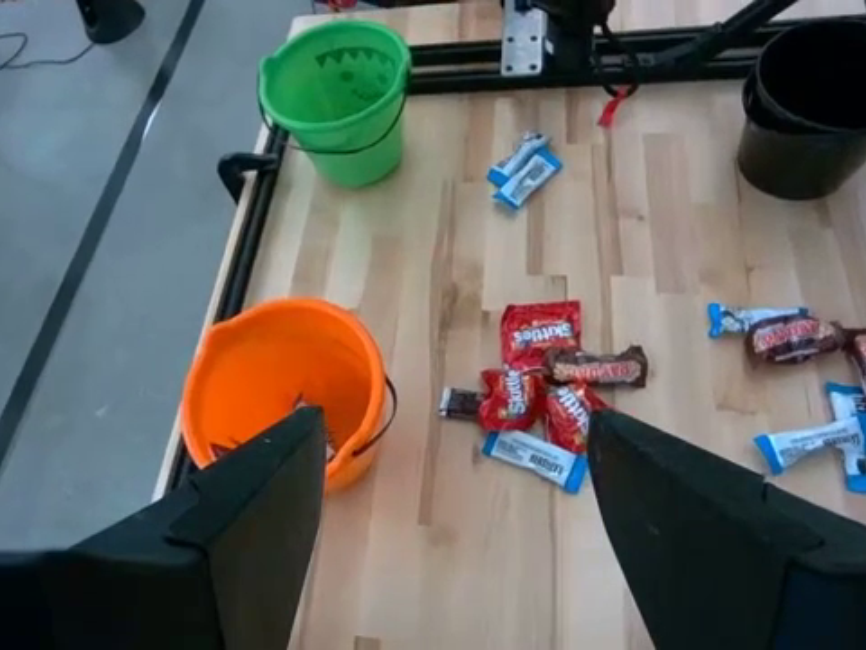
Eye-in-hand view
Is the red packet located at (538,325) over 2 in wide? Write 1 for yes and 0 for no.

1

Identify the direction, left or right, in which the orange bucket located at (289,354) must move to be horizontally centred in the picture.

Right

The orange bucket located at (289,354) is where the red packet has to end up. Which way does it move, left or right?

Left

